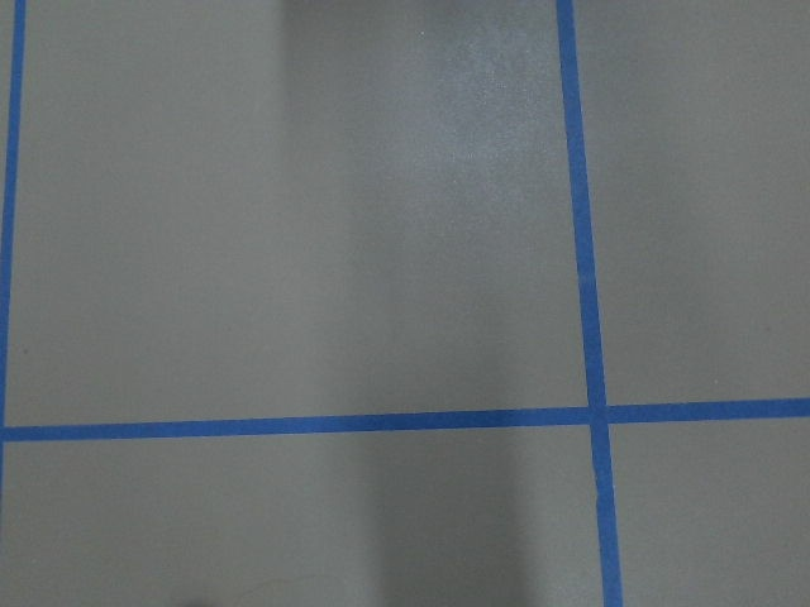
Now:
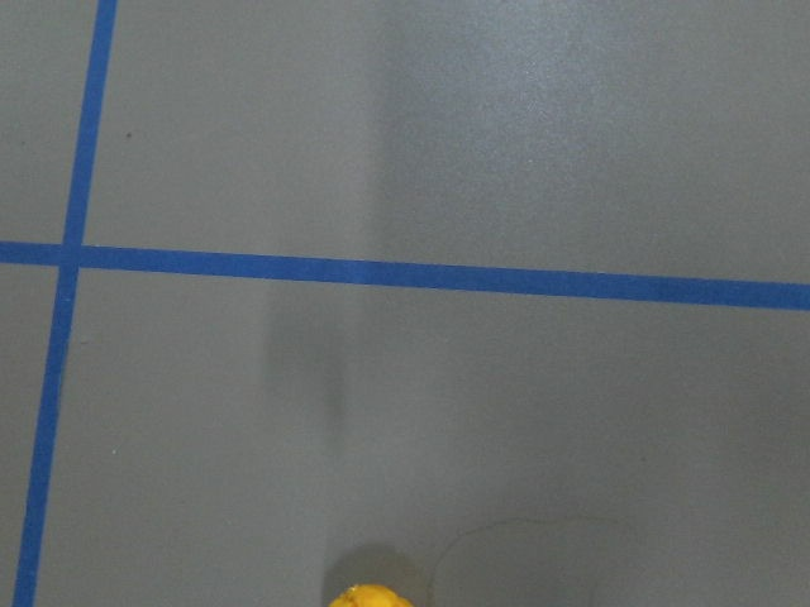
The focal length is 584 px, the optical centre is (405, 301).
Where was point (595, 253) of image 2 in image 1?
[307, 402]
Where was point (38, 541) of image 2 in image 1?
out of view
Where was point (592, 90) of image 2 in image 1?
[298, 294]
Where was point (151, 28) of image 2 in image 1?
[29, 276]
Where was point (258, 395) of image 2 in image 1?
[114, 516]
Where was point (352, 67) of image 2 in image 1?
[153, 292]
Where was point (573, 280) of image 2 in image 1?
[296, 421]
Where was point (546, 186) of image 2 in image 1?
[275, 361]
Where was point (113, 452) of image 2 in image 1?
[30, 562]
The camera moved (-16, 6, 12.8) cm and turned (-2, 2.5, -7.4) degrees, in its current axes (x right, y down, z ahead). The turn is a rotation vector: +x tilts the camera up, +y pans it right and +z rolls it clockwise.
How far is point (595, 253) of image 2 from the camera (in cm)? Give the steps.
Match in image 1: (307, 402)
Lens distortion: small
Without the rotation = (307, 402) rotated by (2, -2.5, 7.4) degrees = (270, 367)
Shift in x = 270 - 595 = -325 px
Pixels from centre = 270 - 405 = -135 px
Depth = (focal length * move right - pixels from centre * move ahead) / shift = (584 * (-16) - (-135) * 12.8) / (-325) = (-9344 - (-1728)) / (-325) = -7616 / (-325) = 23.4 cm
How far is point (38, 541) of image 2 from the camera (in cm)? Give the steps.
Match in image 1: out of view, so can't triangulate
Depth ~ 25.5 cm
